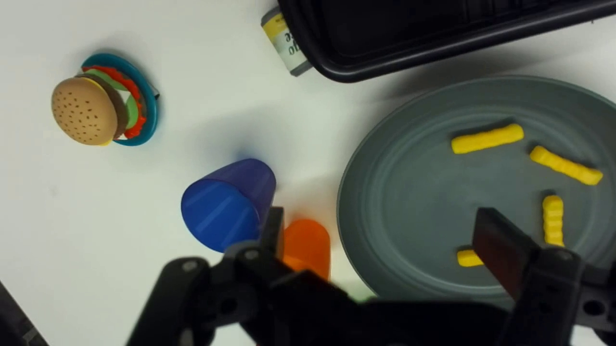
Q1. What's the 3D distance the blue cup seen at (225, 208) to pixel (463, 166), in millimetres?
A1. 214 mm

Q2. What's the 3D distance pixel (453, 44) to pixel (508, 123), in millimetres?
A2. 84 mm

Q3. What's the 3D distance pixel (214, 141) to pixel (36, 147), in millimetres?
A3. 259 mm

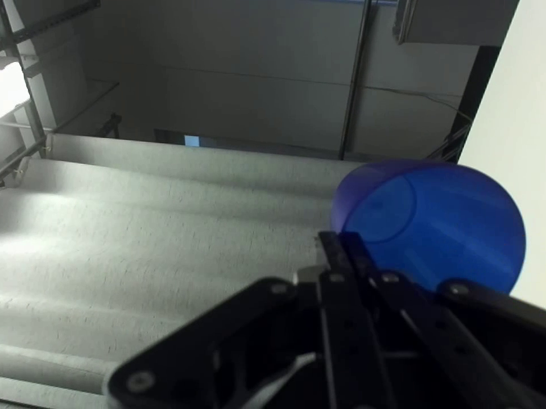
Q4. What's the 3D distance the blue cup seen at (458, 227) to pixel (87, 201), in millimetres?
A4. 1697 mm

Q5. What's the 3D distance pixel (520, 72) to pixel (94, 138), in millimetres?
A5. 1796 mm

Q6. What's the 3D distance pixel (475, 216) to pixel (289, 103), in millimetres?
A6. 3038 mm

